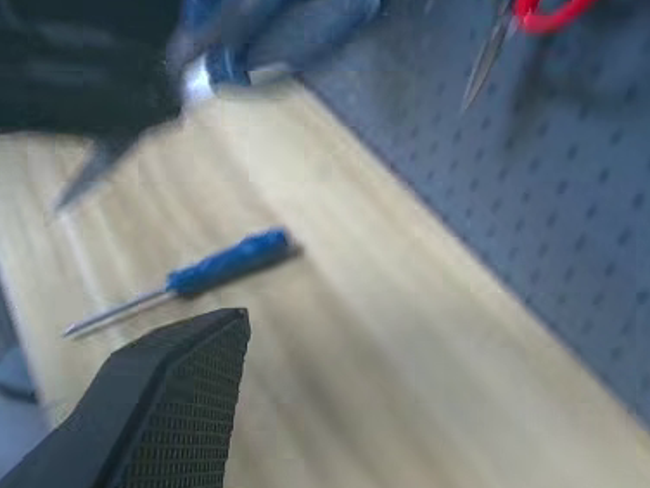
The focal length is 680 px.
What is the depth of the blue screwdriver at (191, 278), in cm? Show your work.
Physical span ~ 14.5 cm
Edge pixels: (66, 330), (289, 239)
Span in the image = sqrt((289 - 66)**2 + (330 - 239)**2) = 241 px
Distance from the camera = focal length * physical span / span in the image = 680 * 14.5 / 241 = 40.9 cm
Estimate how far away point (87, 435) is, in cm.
6.5
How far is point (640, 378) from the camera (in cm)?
35.8
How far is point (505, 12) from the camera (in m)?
0.322
